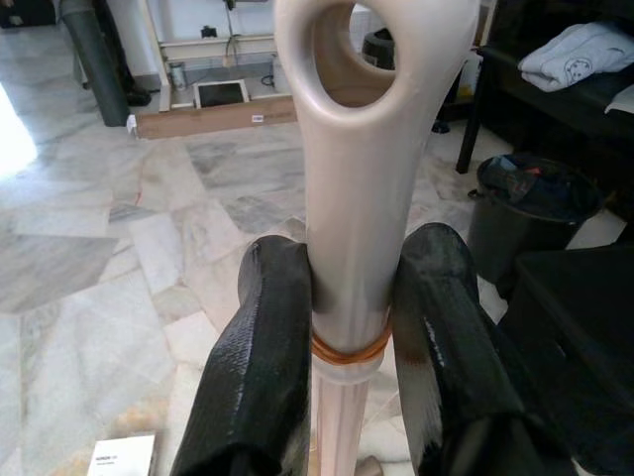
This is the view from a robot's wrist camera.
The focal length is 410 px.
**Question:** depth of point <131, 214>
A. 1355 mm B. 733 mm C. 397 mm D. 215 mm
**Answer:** A. 1355 mm

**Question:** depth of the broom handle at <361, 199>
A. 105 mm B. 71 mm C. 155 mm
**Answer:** B. 71 mm

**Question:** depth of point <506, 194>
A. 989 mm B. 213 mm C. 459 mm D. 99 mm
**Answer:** A. 989 mm

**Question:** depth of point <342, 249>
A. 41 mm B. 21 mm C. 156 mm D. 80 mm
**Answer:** D. 80 mm

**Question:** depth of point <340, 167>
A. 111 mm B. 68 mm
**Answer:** B. 68 mm

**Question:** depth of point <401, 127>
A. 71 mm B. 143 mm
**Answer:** A. 71 mm

